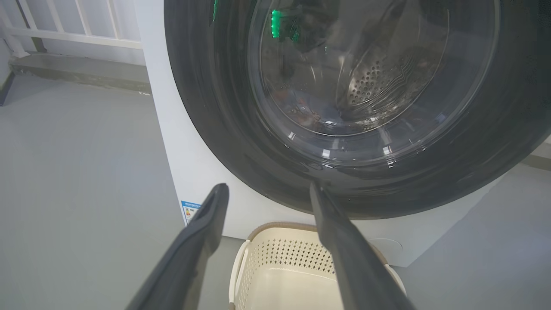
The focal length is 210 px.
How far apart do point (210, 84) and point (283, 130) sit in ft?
0.42

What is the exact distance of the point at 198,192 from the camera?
1.433 ft

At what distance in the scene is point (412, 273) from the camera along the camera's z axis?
52.0cm

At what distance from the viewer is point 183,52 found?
25.0 cm

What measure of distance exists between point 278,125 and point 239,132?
0.06 metres

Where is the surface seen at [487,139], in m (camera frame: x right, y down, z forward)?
(0.271, -0.014, 0.257)

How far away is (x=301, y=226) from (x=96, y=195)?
60.0 cm

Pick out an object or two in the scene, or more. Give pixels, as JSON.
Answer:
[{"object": "clothes", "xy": [306, 110]}, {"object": "bulging clear glass window", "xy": [369, 73]}]

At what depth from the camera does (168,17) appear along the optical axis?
0.23 metres

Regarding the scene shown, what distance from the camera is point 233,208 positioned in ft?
1.48

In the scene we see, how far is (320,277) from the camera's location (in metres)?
0.50

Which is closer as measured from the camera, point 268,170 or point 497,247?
point 268,170

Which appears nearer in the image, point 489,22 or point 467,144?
point 489,22

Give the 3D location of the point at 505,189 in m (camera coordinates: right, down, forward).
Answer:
(0.983, 0.169, 0.849)

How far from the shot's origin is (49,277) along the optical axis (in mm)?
414

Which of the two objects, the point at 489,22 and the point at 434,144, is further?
the point at 434,144

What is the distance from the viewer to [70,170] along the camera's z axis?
647 mm

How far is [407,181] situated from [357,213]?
94 mm
